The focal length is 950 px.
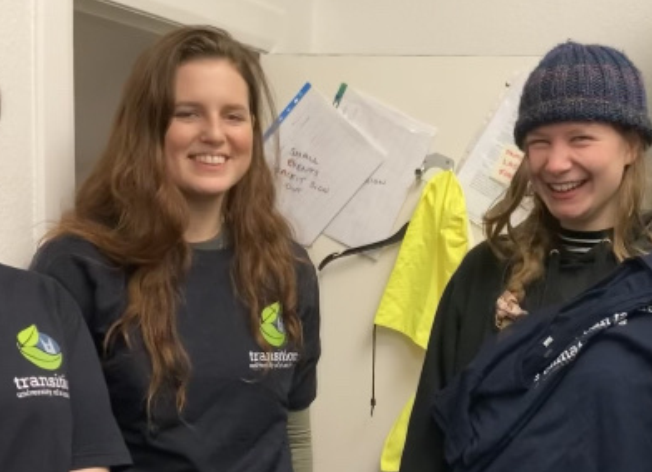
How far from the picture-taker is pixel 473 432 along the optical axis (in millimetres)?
1225

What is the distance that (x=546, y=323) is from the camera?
1.21m

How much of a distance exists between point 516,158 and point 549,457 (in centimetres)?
113

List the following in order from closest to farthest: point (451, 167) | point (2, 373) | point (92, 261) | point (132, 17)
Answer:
point (2, 373) < point (92, 261) < point (132, 17) < point (451, 167)

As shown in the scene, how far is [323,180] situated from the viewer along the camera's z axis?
2271mm

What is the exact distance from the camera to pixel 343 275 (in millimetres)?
2269

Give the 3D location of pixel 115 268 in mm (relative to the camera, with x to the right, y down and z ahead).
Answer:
(-304, 49, 1412)

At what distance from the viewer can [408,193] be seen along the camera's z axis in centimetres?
223

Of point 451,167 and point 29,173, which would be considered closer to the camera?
point 29,173

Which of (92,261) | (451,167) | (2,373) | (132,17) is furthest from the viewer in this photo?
(451,167)

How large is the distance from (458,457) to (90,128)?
1702mm

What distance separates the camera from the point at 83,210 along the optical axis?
1.50 meters

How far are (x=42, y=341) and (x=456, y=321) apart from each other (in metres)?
0.56

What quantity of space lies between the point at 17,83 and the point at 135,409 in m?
0.54

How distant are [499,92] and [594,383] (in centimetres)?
116

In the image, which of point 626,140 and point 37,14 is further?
point 37,14

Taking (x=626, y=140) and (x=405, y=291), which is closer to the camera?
(x=626, y=140)

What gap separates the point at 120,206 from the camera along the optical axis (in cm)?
147

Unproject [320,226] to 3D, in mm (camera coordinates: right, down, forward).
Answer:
(-12, -21, 2277)

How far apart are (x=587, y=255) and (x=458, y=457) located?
33cm

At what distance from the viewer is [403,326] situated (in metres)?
2.19

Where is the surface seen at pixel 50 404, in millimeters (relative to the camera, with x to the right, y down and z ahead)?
(-318, 197, 1123)

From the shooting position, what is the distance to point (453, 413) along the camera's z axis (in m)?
1.26
